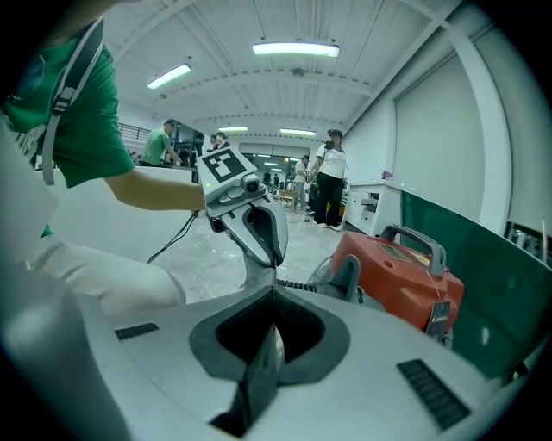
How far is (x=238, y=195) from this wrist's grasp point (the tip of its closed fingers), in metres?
0.14

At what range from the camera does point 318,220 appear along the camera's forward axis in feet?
6.68

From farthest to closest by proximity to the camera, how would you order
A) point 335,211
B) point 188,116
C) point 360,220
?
1. point 188,116
2. point 335,211
3. point 360,220

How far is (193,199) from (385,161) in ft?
8.38

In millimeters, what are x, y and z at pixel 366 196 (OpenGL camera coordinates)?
(1152, 359, -1481)

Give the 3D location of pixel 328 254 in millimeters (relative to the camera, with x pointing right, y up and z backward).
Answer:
(452, -262, -1092)

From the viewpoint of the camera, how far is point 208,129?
4.43 meters

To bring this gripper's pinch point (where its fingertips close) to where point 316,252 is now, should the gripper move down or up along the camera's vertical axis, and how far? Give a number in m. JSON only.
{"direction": "down", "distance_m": 0.191}

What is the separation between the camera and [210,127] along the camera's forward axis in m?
4.24

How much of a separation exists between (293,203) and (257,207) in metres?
2.91

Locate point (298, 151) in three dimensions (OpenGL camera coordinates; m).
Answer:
(0.869, 2.869, -4.685)

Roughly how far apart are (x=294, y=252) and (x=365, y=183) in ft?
4.36

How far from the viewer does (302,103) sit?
105.87 inches

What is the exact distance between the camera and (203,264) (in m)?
0.72

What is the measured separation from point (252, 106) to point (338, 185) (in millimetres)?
3517

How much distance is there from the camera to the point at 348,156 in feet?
10.72

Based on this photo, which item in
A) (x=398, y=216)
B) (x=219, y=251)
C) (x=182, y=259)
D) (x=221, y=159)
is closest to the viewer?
(x=221, y=159)

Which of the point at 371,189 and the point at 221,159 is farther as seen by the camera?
the point at 371,189

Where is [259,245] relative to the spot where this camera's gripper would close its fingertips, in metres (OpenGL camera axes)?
(-0.016, 0.026, -0.066)

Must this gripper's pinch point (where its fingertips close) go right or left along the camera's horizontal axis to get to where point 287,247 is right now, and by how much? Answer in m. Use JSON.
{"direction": "right", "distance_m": 0.104}

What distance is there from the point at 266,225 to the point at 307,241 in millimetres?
1160

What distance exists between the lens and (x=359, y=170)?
2552 mm

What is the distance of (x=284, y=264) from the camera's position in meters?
0.87

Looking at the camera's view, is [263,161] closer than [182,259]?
No

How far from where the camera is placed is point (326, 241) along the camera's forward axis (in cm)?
139.7

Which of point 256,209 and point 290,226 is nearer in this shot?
point 256,209

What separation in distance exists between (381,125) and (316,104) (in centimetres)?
185.0
